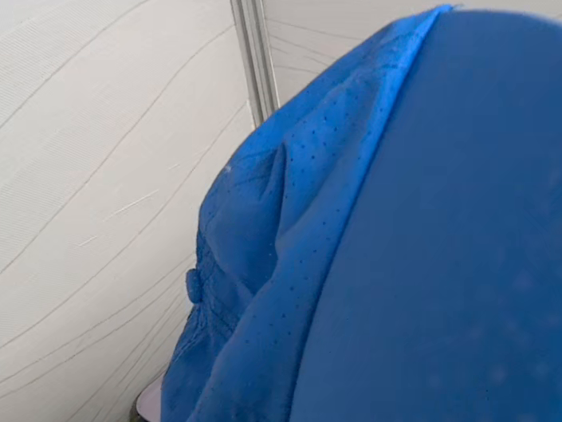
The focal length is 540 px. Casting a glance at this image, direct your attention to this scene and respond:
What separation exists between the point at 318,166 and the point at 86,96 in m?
0.59

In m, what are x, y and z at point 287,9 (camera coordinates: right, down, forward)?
(0.009, -0.251, 0.775)

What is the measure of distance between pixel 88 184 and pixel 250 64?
304mm

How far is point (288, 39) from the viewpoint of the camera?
79.2cm

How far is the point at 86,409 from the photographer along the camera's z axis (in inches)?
27.18

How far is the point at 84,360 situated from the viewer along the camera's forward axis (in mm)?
682

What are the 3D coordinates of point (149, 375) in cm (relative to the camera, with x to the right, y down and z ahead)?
(-19.4, 22.9, 76.9)

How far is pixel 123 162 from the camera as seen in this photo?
0.69 m

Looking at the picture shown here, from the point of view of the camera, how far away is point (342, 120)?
10.8cm

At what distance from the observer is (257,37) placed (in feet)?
2.65

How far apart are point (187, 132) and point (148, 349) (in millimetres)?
293

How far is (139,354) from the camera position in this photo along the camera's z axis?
0.75 m

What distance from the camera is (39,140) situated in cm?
60.1

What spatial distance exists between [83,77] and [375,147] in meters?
0.60

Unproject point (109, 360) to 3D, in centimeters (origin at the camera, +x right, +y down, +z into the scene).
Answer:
(-23.3, 19.3, 71.3)

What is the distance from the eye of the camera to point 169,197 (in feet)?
2.48
